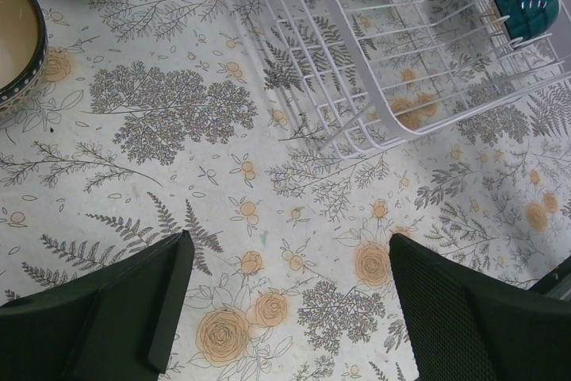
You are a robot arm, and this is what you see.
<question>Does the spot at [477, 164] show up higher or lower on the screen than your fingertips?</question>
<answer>higher</answer>
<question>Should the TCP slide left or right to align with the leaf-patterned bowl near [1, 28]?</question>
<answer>left</answer>
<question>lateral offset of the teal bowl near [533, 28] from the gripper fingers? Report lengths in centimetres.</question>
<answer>27.0 centimetres right</answer>
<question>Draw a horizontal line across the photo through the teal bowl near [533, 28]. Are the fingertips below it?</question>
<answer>yes</answer>
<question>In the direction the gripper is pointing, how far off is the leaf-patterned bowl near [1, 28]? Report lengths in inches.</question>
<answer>about 5.9 inches</answer>
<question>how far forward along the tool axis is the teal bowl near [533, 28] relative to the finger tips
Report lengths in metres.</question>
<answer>about 0.304 metres</answer>
